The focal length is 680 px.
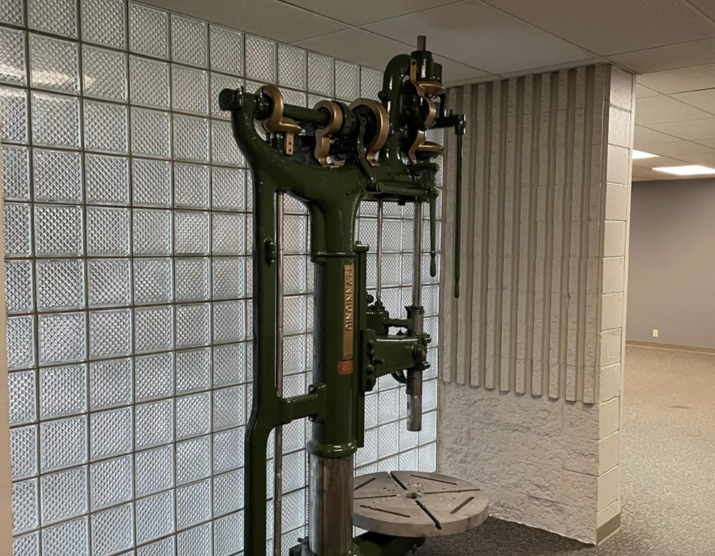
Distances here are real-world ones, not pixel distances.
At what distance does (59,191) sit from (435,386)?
7.49 feet

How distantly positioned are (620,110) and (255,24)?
1.76 m

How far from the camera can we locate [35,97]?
204 centimetres

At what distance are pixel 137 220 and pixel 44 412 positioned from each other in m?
0.69

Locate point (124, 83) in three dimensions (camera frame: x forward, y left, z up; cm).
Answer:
(225, 77, 64)

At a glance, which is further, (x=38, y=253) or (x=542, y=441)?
(x=542, y=441)

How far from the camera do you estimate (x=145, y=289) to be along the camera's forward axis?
235 centimetres

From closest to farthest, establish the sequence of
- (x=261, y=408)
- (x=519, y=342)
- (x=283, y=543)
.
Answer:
(x=261, y=408)
(x=283, y=543)
(x=519, y=342)

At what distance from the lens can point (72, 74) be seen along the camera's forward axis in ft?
6.97

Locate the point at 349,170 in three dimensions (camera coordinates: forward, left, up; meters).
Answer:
(2.16, 0.03, 0.34)

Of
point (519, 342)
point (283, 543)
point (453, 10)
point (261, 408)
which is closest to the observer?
point (261, 408)

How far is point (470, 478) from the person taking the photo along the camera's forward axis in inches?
143

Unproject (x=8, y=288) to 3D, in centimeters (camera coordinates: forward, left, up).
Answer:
(203, 104, -3)

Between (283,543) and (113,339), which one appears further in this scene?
(283,543)

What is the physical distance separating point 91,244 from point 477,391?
217cm

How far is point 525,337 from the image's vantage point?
11.2 feet

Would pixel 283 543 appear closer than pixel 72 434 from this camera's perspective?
No

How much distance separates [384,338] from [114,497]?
41.6 inches

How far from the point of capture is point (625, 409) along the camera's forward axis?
19.3 ft

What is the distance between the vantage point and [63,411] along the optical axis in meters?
2.15

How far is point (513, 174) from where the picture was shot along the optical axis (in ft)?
11.2

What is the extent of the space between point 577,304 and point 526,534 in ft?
3.77

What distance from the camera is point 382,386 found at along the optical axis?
11.0 ft
